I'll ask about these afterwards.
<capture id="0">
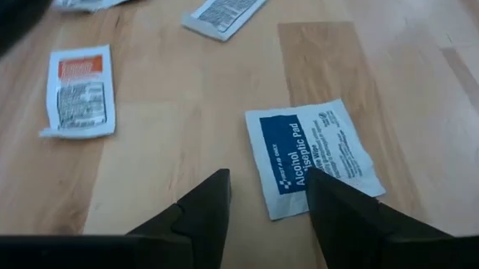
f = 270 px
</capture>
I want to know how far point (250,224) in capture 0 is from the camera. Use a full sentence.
Point (250,224) in capture 0 appears at a camera distance of 95 millimetres.
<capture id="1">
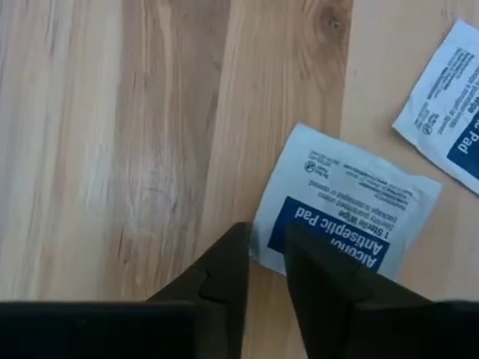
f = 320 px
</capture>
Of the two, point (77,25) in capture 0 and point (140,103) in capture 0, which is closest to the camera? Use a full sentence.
Looking at point (77,25) in capture 0 and point (140,103) in capture 0, what sits nearer the lens is point (140,103) in capture 0.
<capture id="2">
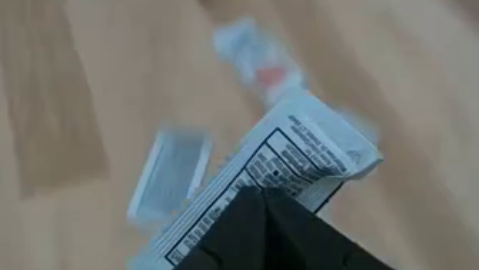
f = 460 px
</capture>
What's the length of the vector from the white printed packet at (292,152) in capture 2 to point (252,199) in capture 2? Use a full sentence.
Measured point to point, the white printed packet at (292,152) in capture 2 and point (252,199) in capture 2 are 14 millimetres apart.
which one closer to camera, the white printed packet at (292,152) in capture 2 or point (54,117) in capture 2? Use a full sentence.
Between point (54,117) in capture 2 and the white printed packet at (292,152) in capture 2, the nearer to the camera turns out to be the white printed packet at (292,152) in capture 2.
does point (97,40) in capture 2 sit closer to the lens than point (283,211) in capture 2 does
No.
